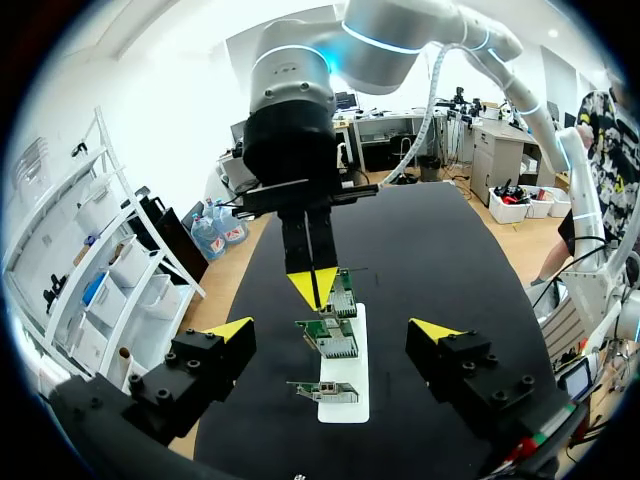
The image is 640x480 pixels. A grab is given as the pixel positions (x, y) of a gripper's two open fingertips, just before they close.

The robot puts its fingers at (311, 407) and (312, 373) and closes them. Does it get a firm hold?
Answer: Yes

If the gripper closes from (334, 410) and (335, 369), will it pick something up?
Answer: Yes

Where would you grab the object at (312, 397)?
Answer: [[324, 378], [324, 403]]

